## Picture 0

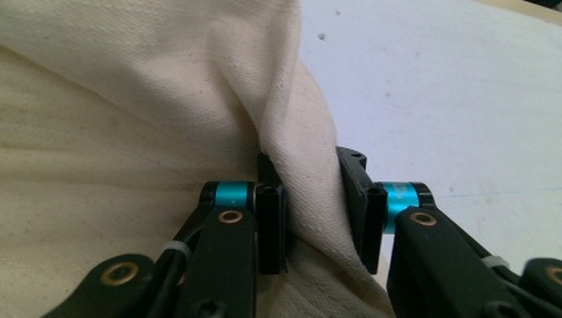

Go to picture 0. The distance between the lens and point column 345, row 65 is 19.1 centimeters.
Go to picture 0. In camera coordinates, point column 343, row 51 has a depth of 19.7 centimeters.
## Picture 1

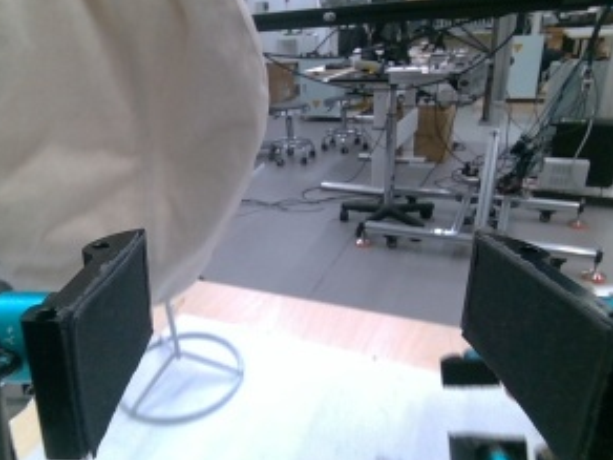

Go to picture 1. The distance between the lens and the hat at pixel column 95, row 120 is 25.2 centimeters.
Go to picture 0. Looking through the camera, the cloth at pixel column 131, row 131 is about 10.3 centimeters away.
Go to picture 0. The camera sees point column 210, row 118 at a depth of 10.6 centimeters.
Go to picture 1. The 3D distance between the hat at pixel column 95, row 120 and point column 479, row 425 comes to 39.9 centimeters.
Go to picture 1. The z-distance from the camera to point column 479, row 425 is 41.8 centimeters.
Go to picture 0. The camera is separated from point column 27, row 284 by 9.4 centimeters.
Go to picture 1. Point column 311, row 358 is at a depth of 50.5 centimeters.
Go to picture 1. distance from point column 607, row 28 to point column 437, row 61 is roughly 136.1 centimeters
